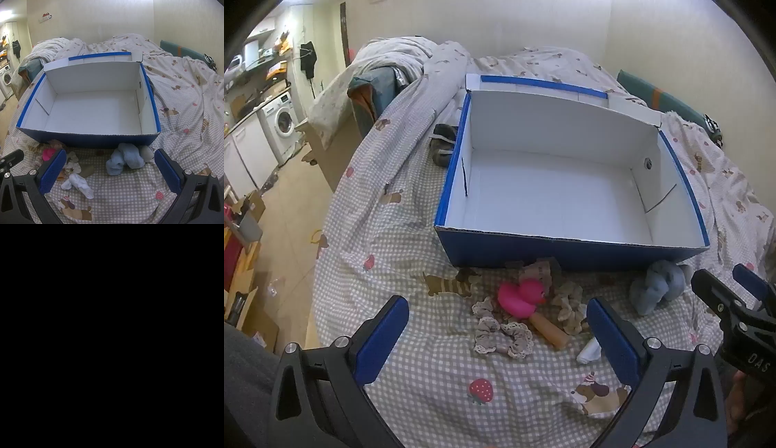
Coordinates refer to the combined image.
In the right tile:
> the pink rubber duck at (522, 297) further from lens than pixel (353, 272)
nope
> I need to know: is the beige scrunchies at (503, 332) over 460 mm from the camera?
nope
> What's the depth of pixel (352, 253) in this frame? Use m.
0.273 m
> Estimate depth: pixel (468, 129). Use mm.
278 mm
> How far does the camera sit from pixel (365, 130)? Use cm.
43.7 cm
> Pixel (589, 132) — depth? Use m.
0.310 m
